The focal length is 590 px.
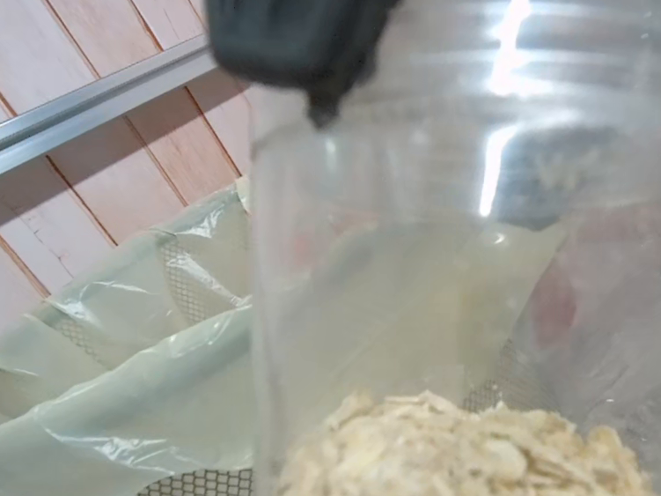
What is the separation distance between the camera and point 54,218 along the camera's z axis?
58.9 cm

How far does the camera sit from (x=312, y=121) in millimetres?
67

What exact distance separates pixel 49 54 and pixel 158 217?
0.486 feet

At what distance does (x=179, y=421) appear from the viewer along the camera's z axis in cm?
18.4

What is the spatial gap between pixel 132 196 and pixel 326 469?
58.7 cm

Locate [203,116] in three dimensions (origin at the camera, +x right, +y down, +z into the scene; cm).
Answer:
(-11.5, -12.0, 66.5)

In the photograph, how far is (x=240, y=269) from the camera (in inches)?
16.42

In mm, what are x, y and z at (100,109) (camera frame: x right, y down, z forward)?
(-180, -106, 582)

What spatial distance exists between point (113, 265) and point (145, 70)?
25.6cm

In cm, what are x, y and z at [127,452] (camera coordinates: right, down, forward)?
(-5.4, 5.4, 18.5)

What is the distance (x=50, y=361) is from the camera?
1.126 feet

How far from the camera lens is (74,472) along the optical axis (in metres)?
0.189

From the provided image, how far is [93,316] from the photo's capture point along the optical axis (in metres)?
0.378

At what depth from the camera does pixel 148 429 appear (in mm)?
184

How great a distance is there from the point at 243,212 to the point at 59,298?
0.111m

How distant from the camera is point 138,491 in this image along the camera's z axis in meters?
0.188
